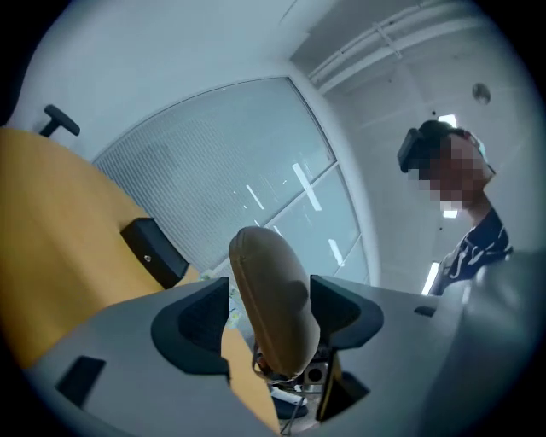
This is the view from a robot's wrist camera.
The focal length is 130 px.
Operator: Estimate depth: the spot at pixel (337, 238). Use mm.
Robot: 1407
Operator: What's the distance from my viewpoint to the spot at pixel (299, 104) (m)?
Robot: 1.063
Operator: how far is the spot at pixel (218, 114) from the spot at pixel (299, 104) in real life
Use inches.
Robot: 33.4
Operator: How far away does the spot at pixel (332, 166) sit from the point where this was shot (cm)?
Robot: 128.7
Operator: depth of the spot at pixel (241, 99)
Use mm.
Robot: 803
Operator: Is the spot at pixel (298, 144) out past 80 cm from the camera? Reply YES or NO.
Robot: YES
